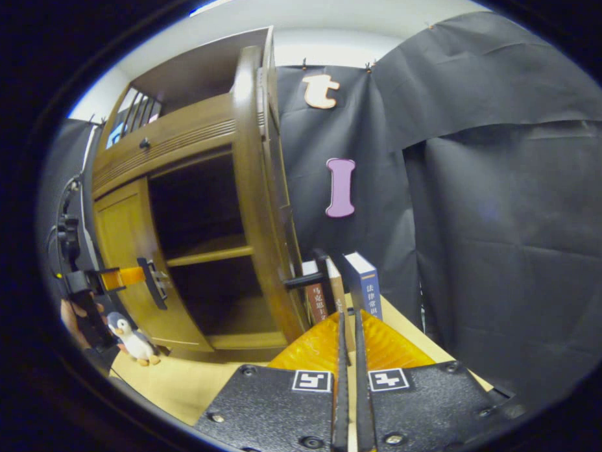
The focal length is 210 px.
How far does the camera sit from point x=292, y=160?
979 mm.
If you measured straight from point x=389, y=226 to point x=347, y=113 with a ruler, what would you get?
763 mm.
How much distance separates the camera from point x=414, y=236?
1037 mm.
